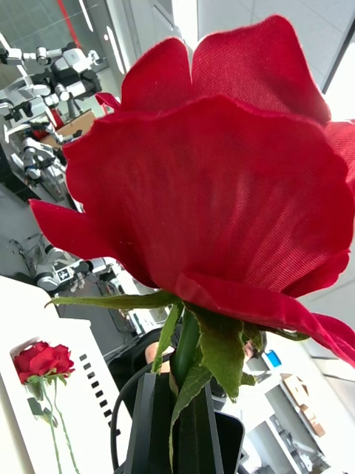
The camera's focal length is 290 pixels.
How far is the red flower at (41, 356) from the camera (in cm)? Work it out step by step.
Physical size ≈ 6.8 cm
Endpoints: (39, 341), (45, 373)
Size in pixels = √((45 - 39)² + (373 - 341)²) = 33 px
Distance = focal length × physical size / size in pixels = 290 × 6.8 / 33 = 59.8 cm
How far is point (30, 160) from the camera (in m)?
3.578
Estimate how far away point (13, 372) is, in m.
0.523
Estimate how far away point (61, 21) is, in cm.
536.4
